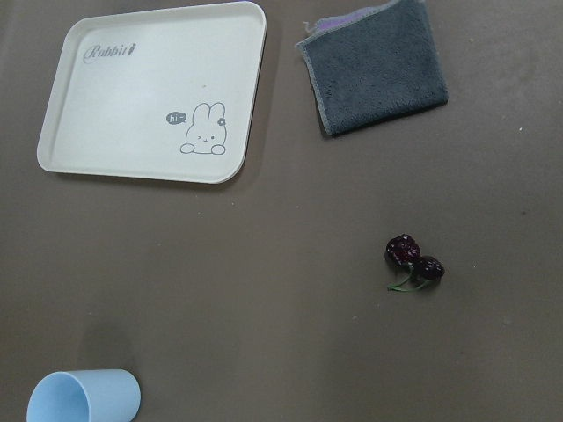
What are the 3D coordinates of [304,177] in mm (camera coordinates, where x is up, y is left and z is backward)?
(34, -23, -423)

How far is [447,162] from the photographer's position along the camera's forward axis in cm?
37.9

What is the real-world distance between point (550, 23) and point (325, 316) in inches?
13.51

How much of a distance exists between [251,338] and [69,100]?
16.17 inches

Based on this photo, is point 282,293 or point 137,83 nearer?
point 282,293

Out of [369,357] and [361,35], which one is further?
[361,35]

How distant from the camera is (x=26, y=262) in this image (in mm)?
528

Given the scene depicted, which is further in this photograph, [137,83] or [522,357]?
[137,83]

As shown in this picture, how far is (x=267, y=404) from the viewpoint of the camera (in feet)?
1.279

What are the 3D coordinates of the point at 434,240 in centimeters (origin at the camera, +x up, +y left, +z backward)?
(-2.8, -13.8, -37.0)

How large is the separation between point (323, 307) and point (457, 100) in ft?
0.772

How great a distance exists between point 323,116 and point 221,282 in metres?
0.203

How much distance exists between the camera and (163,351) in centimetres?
43.8

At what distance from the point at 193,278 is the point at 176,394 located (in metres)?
0.120

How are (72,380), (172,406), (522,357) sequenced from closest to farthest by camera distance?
(522,357) < (72,380) < (172,406)

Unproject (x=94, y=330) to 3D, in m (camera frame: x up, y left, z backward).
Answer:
(-0.140, 0.219, -0.473)

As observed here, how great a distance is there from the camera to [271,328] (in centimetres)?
40.4

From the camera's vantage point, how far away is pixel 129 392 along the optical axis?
41.7 cm

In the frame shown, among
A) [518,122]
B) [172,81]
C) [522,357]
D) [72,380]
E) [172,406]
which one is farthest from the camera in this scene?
[172,81]

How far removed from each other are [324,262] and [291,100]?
181 millimetres

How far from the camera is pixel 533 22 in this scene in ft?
1.239

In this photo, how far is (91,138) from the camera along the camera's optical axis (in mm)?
531

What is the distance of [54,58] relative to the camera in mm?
588
